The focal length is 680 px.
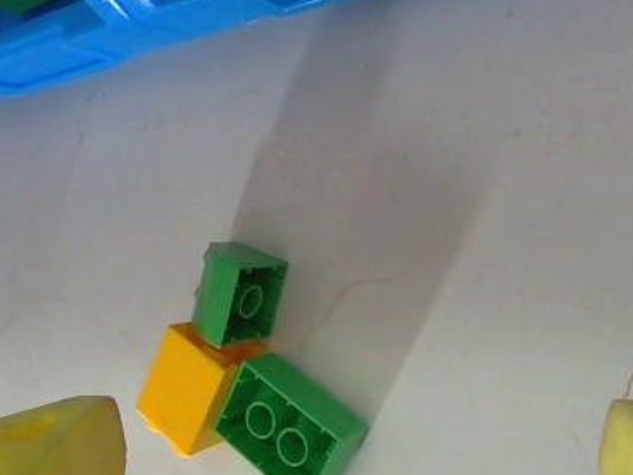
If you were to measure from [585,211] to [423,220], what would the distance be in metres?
0.06

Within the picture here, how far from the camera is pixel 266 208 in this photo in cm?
27.7

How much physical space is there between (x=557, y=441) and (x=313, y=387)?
0.292 feet

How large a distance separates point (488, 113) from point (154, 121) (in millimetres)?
157

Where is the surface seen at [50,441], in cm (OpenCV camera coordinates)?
(-3.0, 2.3, 8.0)

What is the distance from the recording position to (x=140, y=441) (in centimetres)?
31.6

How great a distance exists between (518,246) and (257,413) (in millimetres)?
114

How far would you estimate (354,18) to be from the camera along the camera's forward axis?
0.26 metres

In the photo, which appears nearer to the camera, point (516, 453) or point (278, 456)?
point (516, 453)

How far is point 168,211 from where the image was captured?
30.6 centimetres

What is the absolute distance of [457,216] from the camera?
0.23 metres

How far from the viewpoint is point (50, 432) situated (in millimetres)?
82

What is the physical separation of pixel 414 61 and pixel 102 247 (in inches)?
6.94

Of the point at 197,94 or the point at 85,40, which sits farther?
the point at 197,94

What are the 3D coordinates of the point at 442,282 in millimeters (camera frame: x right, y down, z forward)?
(44, 15, 237)

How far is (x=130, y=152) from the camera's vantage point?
12.55 inches

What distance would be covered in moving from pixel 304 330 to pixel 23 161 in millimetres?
191

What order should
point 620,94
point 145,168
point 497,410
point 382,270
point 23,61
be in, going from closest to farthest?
point 620,94 → point 497,410 → point 382,270 → point 23,61 → point 145,168

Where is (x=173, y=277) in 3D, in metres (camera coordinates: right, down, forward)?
(-0.063, 0.017, 0.305)

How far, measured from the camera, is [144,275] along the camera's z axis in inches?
12.37

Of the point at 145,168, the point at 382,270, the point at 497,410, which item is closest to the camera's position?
the point at 497,410

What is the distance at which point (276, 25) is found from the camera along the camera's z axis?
0.27 m

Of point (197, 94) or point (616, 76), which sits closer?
point (616, 76)
